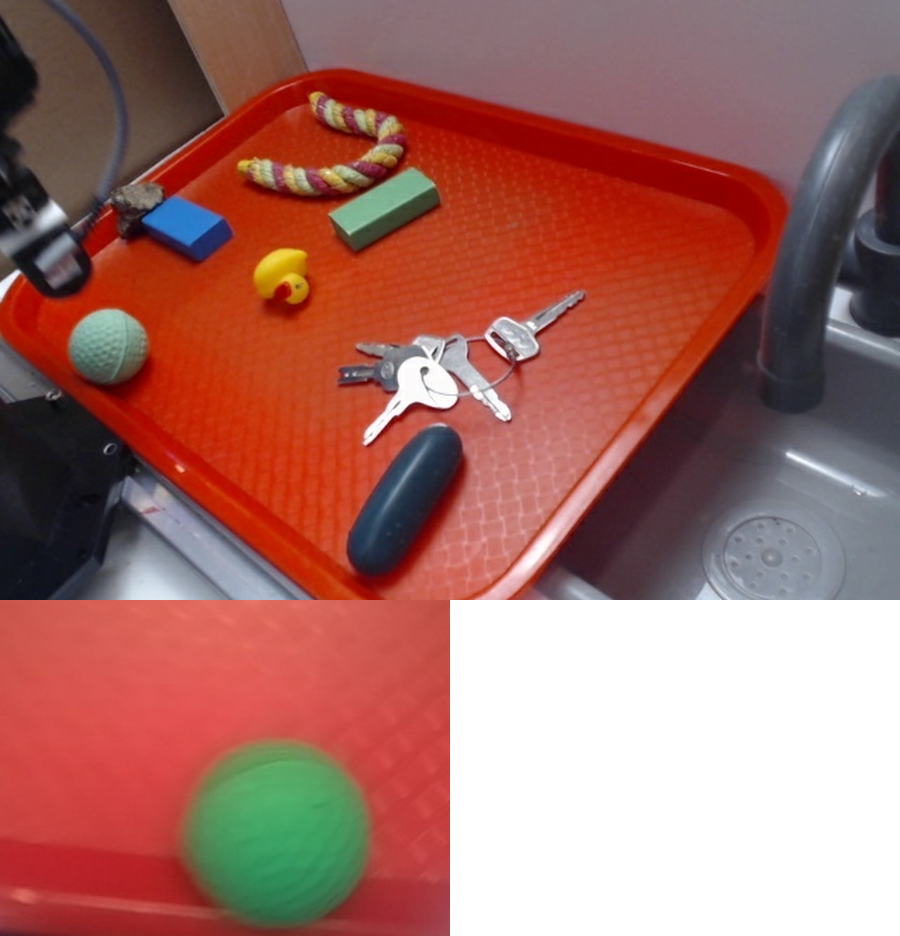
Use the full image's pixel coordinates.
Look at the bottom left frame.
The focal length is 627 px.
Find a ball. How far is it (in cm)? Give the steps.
Location: (278, 834)
Edges: (184, 833), (369, 833)
Span in the image = 369 − 184 = 185 px
Real span ≈ 4.3 cm
Distance from the camera = focal length × real span ÷ span in the image = 627 × 4.3 ÷ 185 = 14.6 cm
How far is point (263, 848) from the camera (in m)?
0.137
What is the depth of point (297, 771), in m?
0.140
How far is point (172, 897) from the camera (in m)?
0.152
